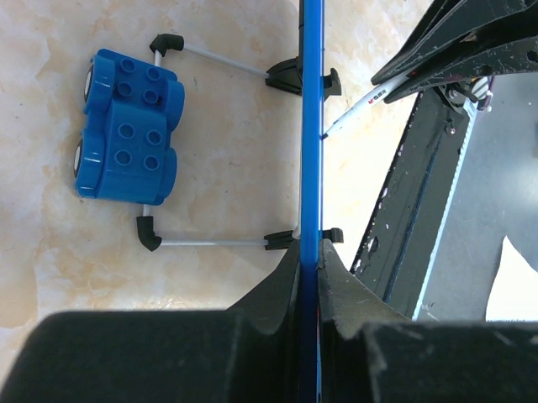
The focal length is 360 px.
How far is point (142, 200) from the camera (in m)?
0.23
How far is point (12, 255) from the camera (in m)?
0.21
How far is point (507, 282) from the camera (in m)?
0.62
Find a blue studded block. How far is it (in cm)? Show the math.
Location: (135, 96)
Edge pixels: (121, 201), (138, 61)
Size in the image = sqrt((138 - 121)^2 + (201 - 61)^2) = 141 px
Real size: about 9.3 cm
Distance = focal length * real size / size in the image = 360 * 9.3 / 141 = 23.7 cm
